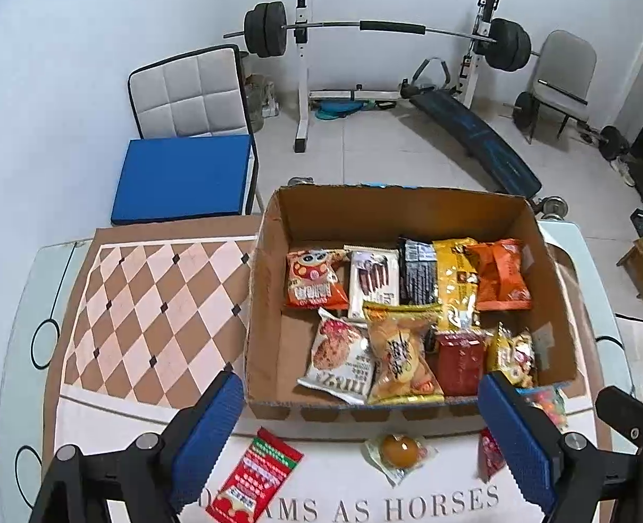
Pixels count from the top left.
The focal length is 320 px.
depth reading for the spot at pixel (134, 185): 941mm
less depth (the spot at pixel (117, 290) vs the spot at pixel (343, 519)): The spot at pixel (343, 519)
the spot at pixel (520, 58) distance from lens: 1225mm
the spot at pixel (98, 357) or the spot at pixel (92, 272) farther away: The spot at pixel (92, 272)
the spot at pixel (566, 297) z distance from camera: 382mm
